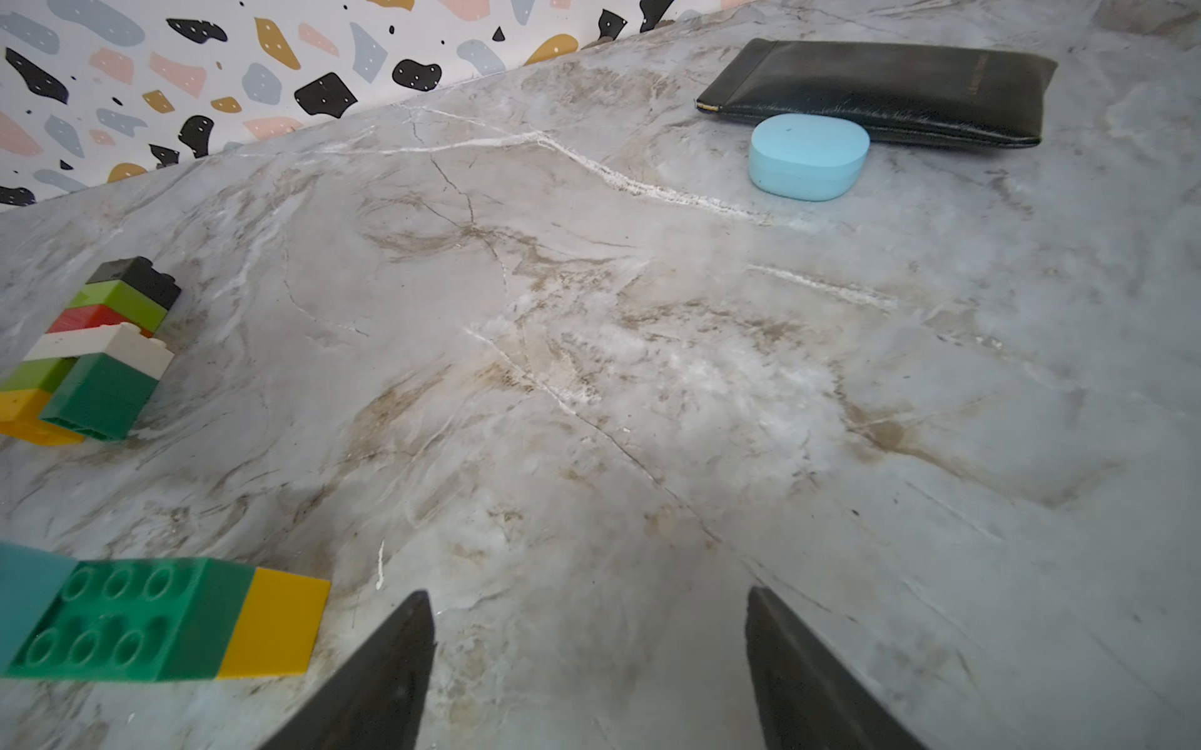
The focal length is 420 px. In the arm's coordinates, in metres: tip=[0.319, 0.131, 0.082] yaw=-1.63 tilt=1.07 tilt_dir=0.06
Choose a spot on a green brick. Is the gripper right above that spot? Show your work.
Green brick: pixel (139, 620)
Where the gripper would land: (634, 636)
Error right in the picture: about -0.143 m
Error up in the picture: about 0.001 m
Picture right, in the arm's axes = (cos(yaw), sin(yaw)) = (cos(-1.63), sin(-1.63)) = (-0.059, -0.998)
Picture up, in the arm's axes = (-sin(yaw), cos(yaw)) = (0.998, -0.059)
Move = error right * picture right + error up * picture up = -0.143 * (-0.059, -0.998) + 0.001 * (0.998, -0.059) = (0.009, 0.143) m
Target = tip + move = (0.319, 0.131) + (0.009, 0.143) = (0.328, 0.274) m
Distance to move = sqrt(0.009^2 + 0.143^2) = 0.143 m
Lined up (within 0.02 m)? 0.143 >= 0.02, so no
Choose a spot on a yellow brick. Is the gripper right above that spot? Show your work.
Yellow brick: pixel (273, 639)
Where the gripper would land: (634, 636)
Error right in the picture: about -0.130 m
Error up in the picture: about -0.002 m
Picture right, in the arm's axes = (cos(yaw), sin(yaw)) = (cos(-1.63), sin(-1.63)) = (-0.059, -0.998)
Picture up, in the arm's axes = (-sin(yaw), cos(yaw)) = (0.998, -0.059)
Move = error right * picture right + error up * picture up = -0.130 * (-0.059, -0.998) + (-0.002) * (0.998, -0.059) = (0.006, 0.130) m
Target = tip + move = (0.319, 0.131) + (0.006, 0.130) = (0.325, 0.261) m
Distance to move = sqrt(0.006^2 + 0.130^2) = 0.130 m
Lined up (within 0.02 m)? 0.130 >= 0.02, so no
